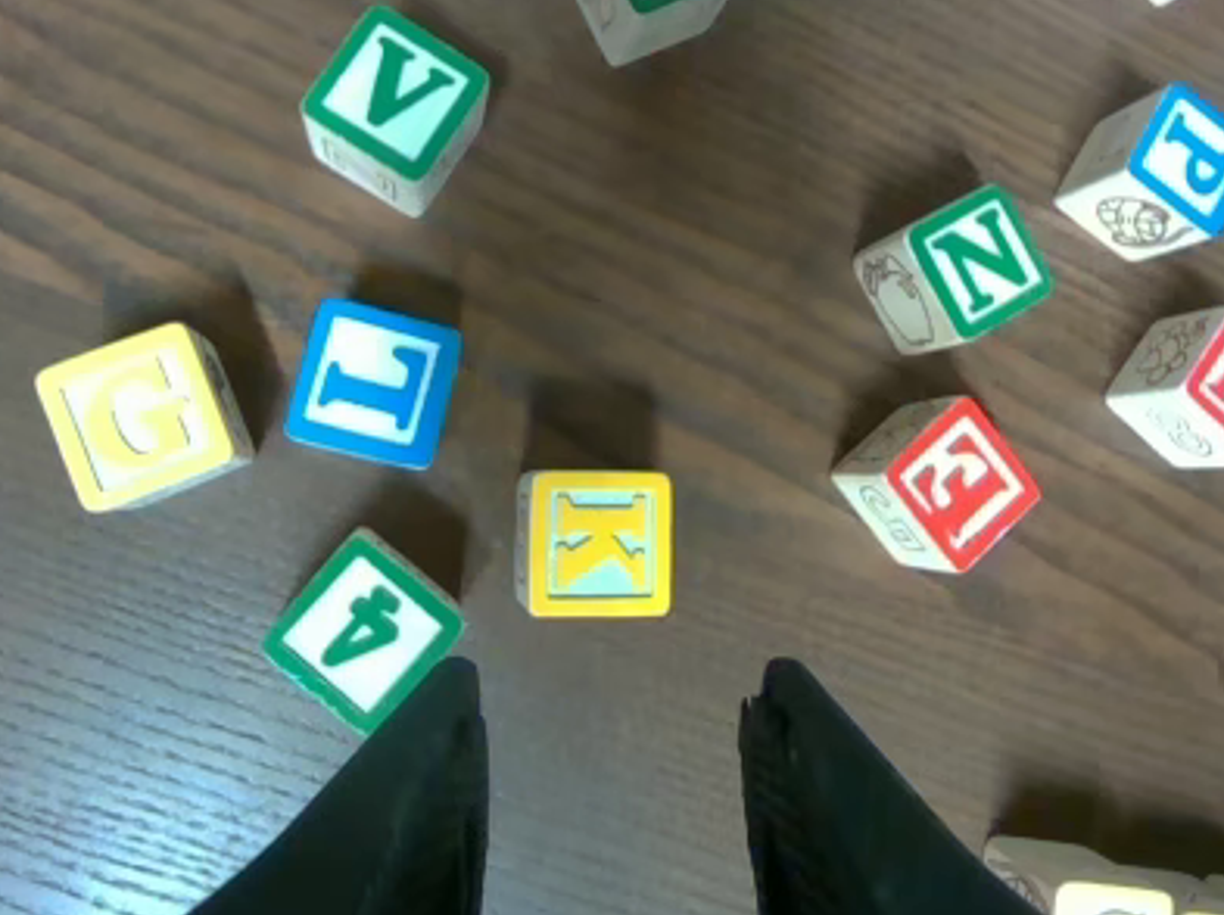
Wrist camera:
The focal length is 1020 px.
Question: If this picture were rotated 90 degrees clockwise, which of the butterfly block at pixel (369, 627) or the blue block at pixel (375, 378) would be further left?
Answer: the butterfly block

Question: To centre the blue block at pixel (375, 378) in a zoomed-in view, which direction should the image itself be dragged, left or right?
Answer: right

